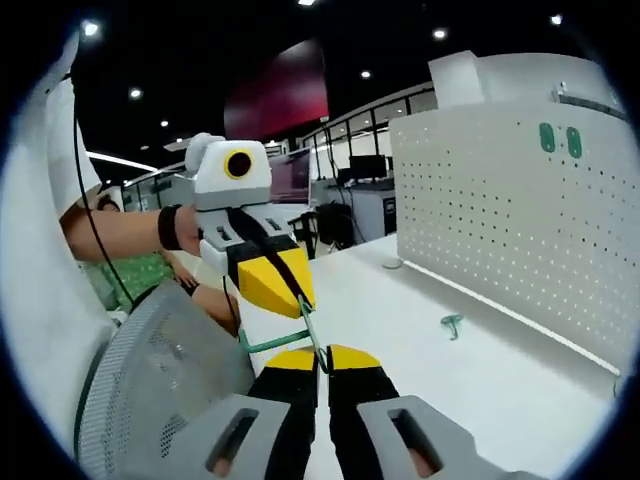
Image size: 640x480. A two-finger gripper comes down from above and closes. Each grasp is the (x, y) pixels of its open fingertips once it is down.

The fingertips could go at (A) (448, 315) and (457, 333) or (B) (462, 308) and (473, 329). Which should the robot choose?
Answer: A

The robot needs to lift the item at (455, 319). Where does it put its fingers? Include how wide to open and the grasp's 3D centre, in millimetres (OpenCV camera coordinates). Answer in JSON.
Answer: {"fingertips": [[453, 310], [463, 331]], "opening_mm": 59, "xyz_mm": [236, 127, 298]}

